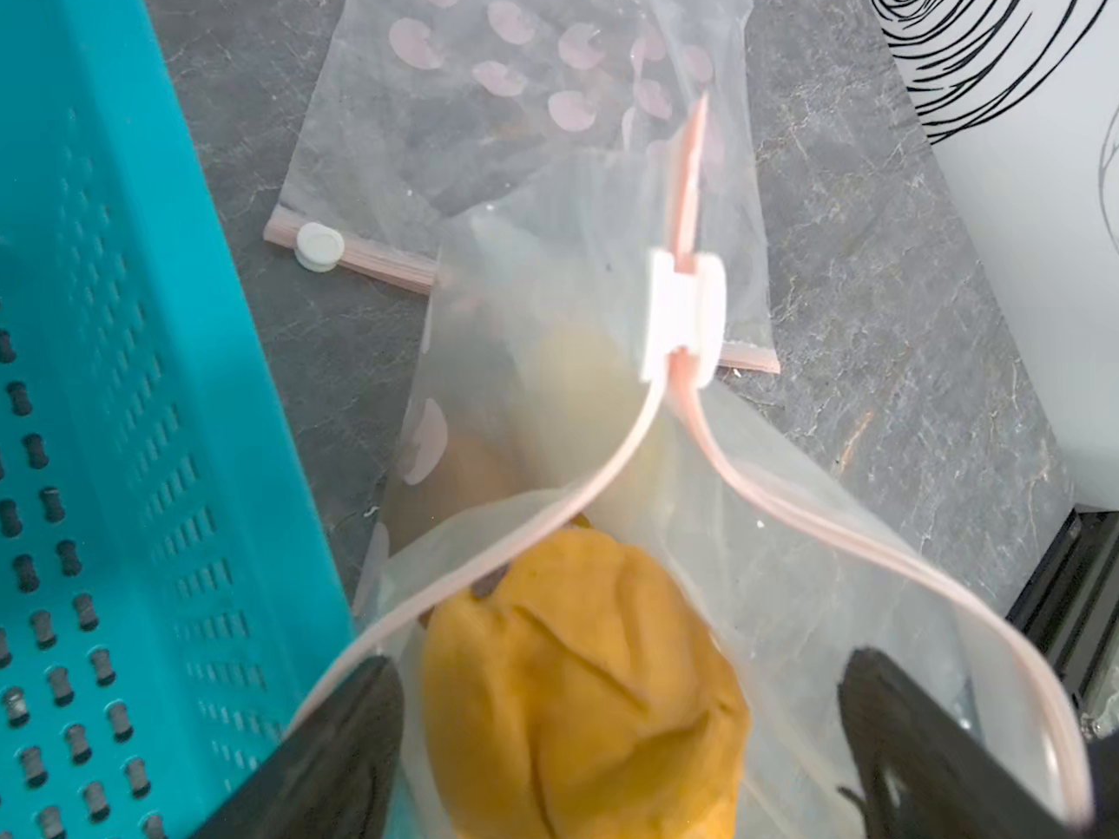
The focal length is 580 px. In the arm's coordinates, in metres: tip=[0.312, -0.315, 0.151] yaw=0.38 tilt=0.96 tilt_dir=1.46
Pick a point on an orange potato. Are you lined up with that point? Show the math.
Orange potato: at (582, 700)
Going straight down, the gripper lands at: (586, 681)
Offset right in the picture: about 0.000 m
Offset up in the picture: about -0.003 m
Picture right, in the arm's axes = (cos(yaw), sin(yaw)) = (cos(0.38), sin(0.38)) = (0.929, 0.371)
Picture up, in the arm's axes = (-sin(yaw), cos(yaw)) = (-0.371, 0.929)
Move = offset right * picture right + offset up * picture up = 0.000 * (0.929, 0.371) + (-0.003) * (-0.371, 0.929) = (0.001, -0.003) m
Target = tip + move = (0.312, -0.315) + (0.001, -0.003) = (0.313, -0.318) m
Length of the move = sqrt(0.001^2 + (-0.003)^2) = 0.003 m
Lined up (within 0.02 m)? 0.003 < 0.02, so yes
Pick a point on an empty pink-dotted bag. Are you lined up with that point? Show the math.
Empty pink-dotted bag: at (513, 61)
Going straight down, the gripper lands at: (586, 681)
Offset right in the picture: about 0.027 m (as if seen from straight overhead; perspective puts the point's pixel left of the landing spot)
Offset up in the picture: about 0.249 m
Picture right, in the arm's axes = (cos(yaw), sin(yaw)) = (cos(0.38), sin(0.38)) = (0.929, 0.371)
Picture up, in the arm's axes = (-sin(yaw), cos(yaw)) = (-0.371, 0.929)
Move = offset right * picture right + offset up * picture up = 0.027 * (0.929, 0.371) + 0.249 * (-0.371, 0.929) = (-0.067, 0.241) m
Target = tip + move = (0.312, -0.315) + (-0.067, 0.241) = (0.245, -0.074) m
Length of the move = sqrt((-0.067)^2 + 0.241^2) = 0.250 m
Lined up (within 0.02 m)? 0.250 >= 0.02, so no
